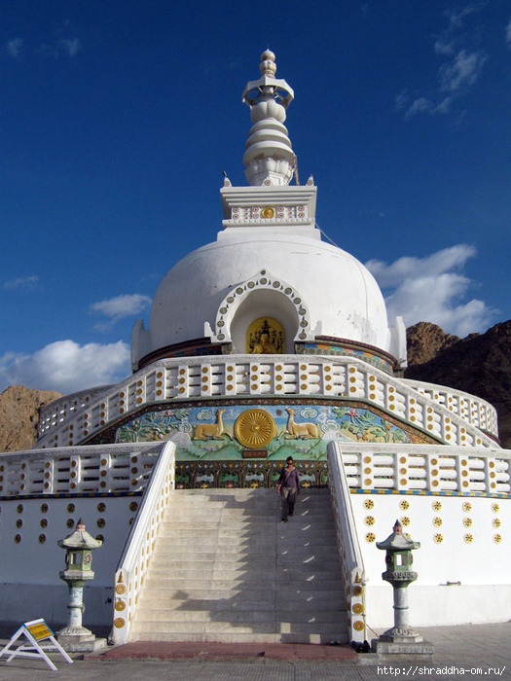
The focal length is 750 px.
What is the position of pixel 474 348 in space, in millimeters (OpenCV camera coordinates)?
(12325, 466, 42188)

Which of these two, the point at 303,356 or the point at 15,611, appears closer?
the point at 15,611

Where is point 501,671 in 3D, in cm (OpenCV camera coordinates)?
(223, 300, 678)

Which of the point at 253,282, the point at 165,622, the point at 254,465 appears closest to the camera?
the point at 165,622

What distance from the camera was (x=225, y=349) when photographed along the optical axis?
15.2 m

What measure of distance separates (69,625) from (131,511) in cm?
240

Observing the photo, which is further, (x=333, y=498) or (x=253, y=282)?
(x=253, y=282)

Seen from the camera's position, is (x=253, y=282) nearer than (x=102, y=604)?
No

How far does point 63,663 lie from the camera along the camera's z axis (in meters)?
7.32

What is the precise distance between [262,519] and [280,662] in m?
2.85

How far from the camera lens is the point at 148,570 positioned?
29.6 ft

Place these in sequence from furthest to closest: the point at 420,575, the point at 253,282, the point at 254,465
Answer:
the point at 253,282 > the point at 254,465 > the point at 420,575

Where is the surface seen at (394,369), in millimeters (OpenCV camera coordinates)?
(3241, 669, 17453)

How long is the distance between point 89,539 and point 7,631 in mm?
2285

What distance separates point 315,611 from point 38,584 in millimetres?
4249

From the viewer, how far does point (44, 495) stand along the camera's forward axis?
11.0 meters

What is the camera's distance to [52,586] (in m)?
10.3

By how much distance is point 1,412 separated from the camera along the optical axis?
4531 cm

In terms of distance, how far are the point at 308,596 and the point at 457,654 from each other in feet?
5.91

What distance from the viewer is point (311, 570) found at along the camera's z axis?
901 centimetres

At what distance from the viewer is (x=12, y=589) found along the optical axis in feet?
35.0

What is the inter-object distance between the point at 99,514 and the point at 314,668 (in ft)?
14.7

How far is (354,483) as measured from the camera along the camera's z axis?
10.1m
